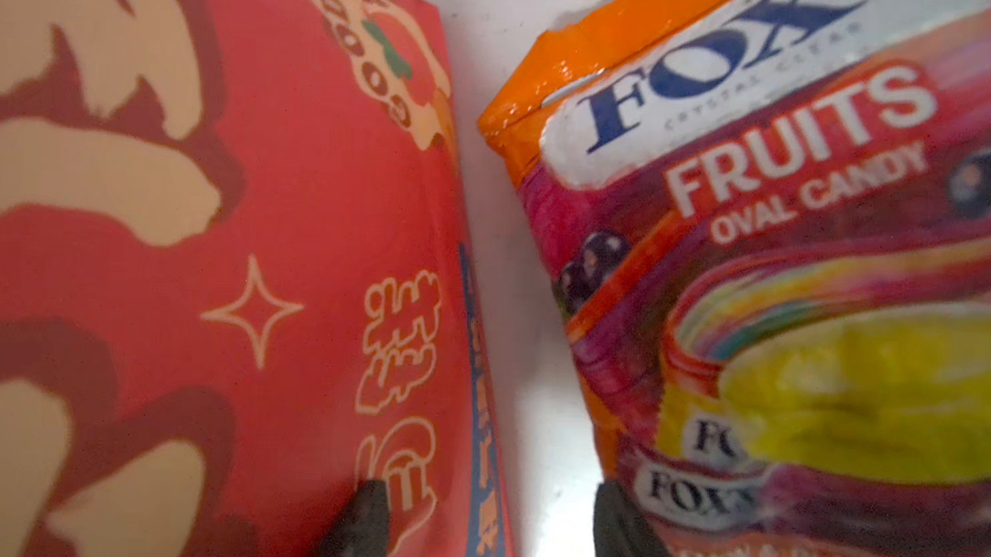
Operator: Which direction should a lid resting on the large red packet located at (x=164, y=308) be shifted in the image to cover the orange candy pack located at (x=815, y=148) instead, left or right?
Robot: Right
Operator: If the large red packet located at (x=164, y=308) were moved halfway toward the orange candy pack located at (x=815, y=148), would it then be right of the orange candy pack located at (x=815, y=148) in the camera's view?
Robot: No
